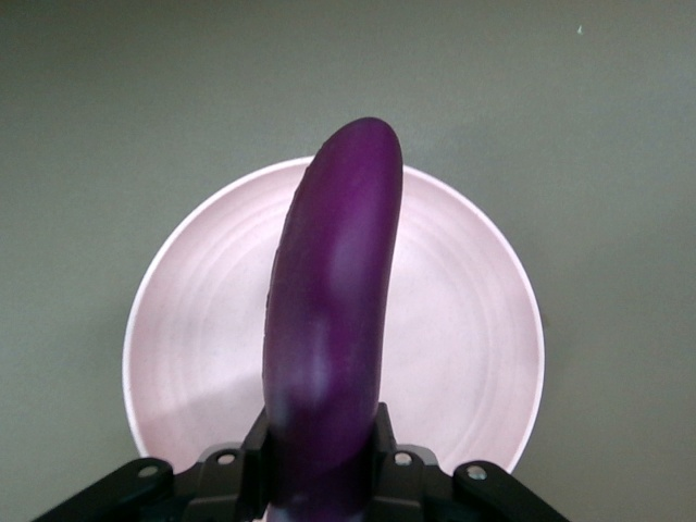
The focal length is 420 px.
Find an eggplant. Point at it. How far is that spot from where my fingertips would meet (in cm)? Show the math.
Where the fingertips would meet: at (324, 425), depth ≈ 16.4 cm
Eggplant: at (332, 263), depth ≈ 11.5 cm
Ahead = object depth - fingertip depth = 11.5 - 16.4 = -4.9 cm
Right of the fingertips ≈ 0.5 cm
Down from the fingertips ≈ -6.3 cm
Distance = √(ahead² + right² + down²) = √((-4.9)² + 0.5² + (-6.3)²) = 8.0 cm
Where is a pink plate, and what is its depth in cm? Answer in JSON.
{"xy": [462, 367], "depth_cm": 22.4}
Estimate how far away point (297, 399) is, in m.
0.116
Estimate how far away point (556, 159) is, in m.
0.232
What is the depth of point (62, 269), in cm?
21.1
